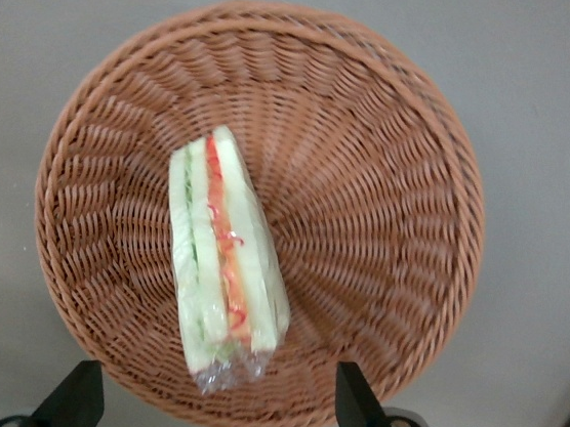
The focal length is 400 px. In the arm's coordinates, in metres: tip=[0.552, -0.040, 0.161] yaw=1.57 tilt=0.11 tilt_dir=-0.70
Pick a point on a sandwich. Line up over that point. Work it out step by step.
Sandwich: at (226, 261)
Where the gripper would land: (232, 326)
Gap right in the picture ≈ -0.006 m
Gap up in the picture ≈ 0.026 m
Picture right, in the arm's axes = (cos(yaw), sin(yaw)) = (cos(1.57), sin(1.57)) = (0.001, 1.000)
Picture up, in the arm's axes = (-sin(yaw), cos(yaw)) = (-1.000, 0.001)
Move = gap right × picture right + gap up × picture up = -0.006 × (0.001, 1.000) + 0.026 × (-1.000, 0.001) = (-0.026, -0.006) m
Target = tip + move = (0.552, -0.040) + (-0.026, -0.006) = (0.526, -0.046) m
Length of the move = √((-0.026)² + (-0.006)²) = 0.027 m
Already lined up (within 0.02 m)? 0.027 ≥ 0.02, so no
